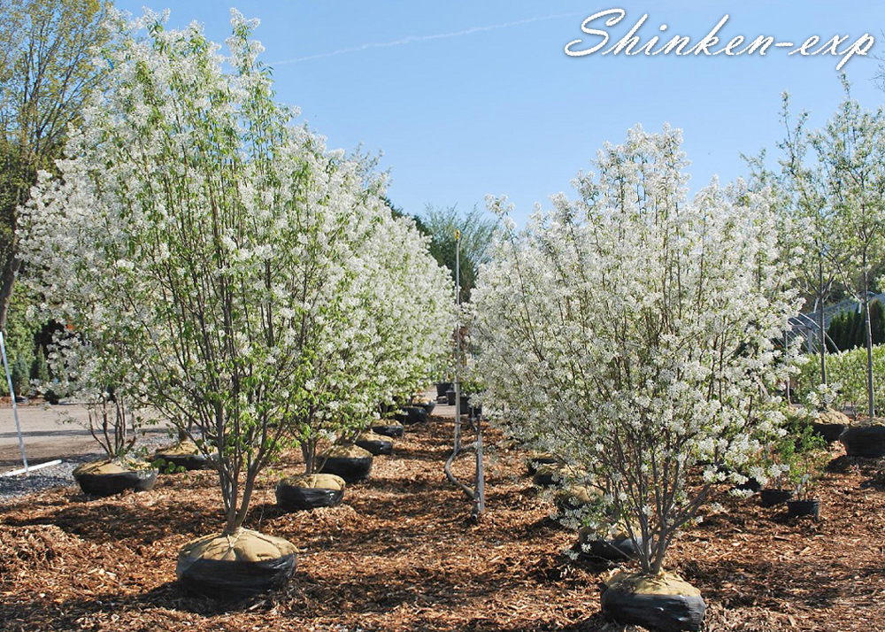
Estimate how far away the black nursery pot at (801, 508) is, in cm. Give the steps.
Edge pixels: (787, 508), (819, 509)
Physical size ~ 31.2 cm
Apparent size = sqrt((819 - 787)**2 + (509 - 508)**2) = 32 px
Focal length ~ 760 px
Depth = focal length * physical size / apparent size = 760 * 31.2 / 32 = 741.0 cm
